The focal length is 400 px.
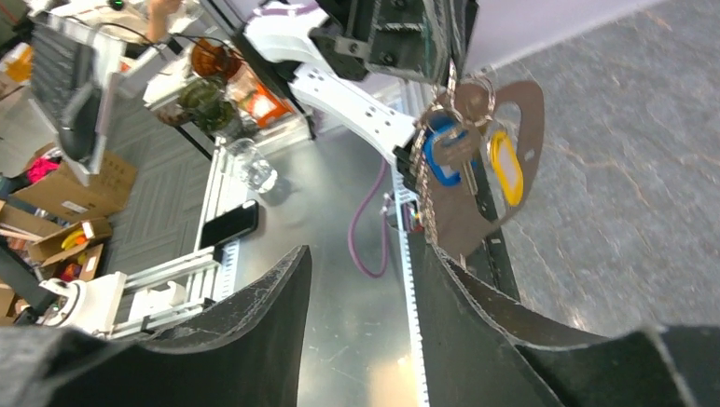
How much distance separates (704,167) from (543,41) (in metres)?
0.353

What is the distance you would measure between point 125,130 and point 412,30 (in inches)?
147.82

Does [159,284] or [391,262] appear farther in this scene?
[159,284]

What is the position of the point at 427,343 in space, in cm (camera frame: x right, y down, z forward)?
(9.0, 18.7, 53.0)

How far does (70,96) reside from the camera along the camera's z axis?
1.818ft

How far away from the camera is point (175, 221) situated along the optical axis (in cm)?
232.6

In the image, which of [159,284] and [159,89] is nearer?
[159,284]

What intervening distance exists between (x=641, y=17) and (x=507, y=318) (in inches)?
30.67

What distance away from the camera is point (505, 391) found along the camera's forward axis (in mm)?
61

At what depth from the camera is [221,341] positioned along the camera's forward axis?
6.7 centimetres

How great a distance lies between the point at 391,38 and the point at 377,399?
0.470 metres

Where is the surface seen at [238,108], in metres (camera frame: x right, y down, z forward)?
(-0.285, -0.224, 0.955)

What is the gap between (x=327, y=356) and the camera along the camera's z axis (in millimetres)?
599

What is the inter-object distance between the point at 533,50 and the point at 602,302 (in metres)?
0.466

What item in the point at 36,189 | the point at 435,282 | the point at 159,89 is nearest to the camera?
the point at 435,282

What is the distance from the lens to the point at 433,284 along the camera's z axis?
0.433ft

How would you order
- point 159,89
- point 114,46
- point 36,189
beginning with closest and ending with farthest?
1. point 114,46
2. point 159,89
3. point 36,189

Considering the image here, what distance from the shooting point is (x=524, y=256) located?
0.537 meters

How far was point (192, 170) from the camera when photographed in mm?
2521

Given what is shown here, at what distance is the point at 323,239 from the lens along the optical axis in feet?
2.351

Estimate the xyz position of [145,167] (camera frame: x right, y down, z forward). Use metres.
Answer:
(-1.499, -0.254, 2.854)

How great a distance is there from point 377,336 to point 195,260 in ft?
1.416

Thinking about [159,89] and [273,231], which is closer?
[273,231]
